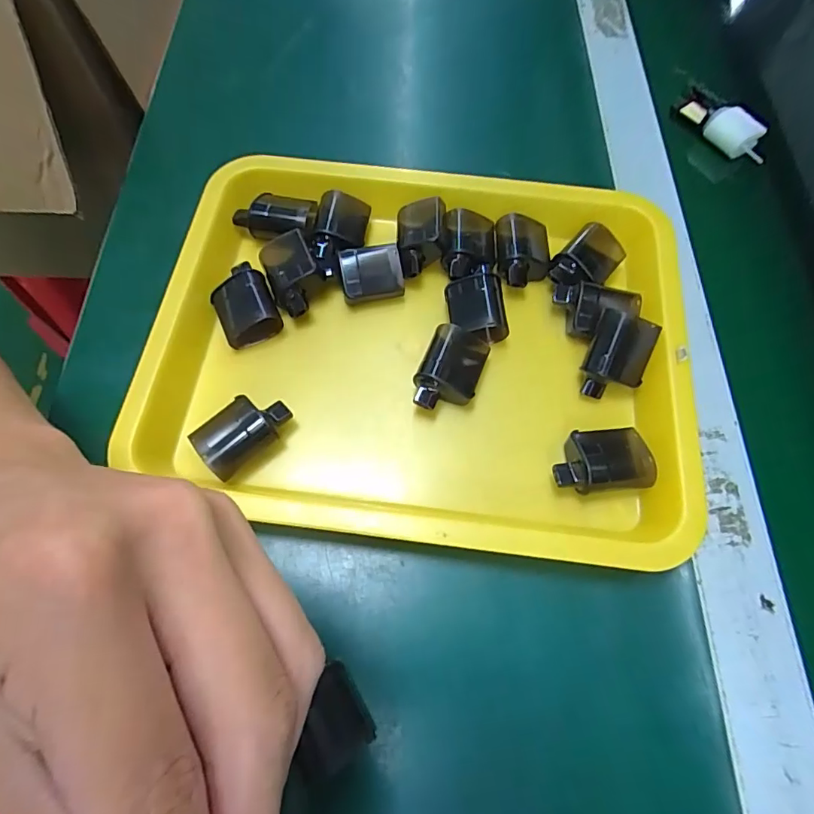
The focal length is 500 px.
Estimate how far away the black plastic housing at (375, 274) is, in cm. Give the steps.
Edges: (340, 279), (402, 267)
True size ≈ 4.3 cm
Apparent size = √((402 − 340)² + (279 − 267)²) = 63 px
Distance from the camera = focal length × true size / apparent size = 500 × 4.3 / 63 = 34.1 cm
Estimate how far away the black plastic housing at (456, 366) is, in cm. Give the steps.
Edges: (465, 330), (426, 410)
True size ≈ 5.7 cm
Apparent size = √((465 − 426)² + (410 − 330)²) = 89 px
Distance from the camera = focal length × true size / apparent size = 500 × 5.7 / 89 = 32.0 cm
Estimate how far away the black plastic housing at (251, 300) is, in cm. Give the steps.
Edges: (233, 267), (263, 340)
True size ≈ 5.3 cm
Apparent size = √((263 − 233)² + (340 − 267)²) = 79 px
Distance from the camera = focal length × true size / apparent size = 500 × 5.3 / 79 = 33.5 cm
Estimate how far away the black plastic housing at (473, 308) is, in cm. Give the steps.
Edges: (490, 272), (490, 343)
True size ≈ 4.7 cm
Apparent size = 343 − 272 = 71 px
Distance from the camera = focal length × true size / apparent size = 500 × 4.7 / 71 = 33.1 cm
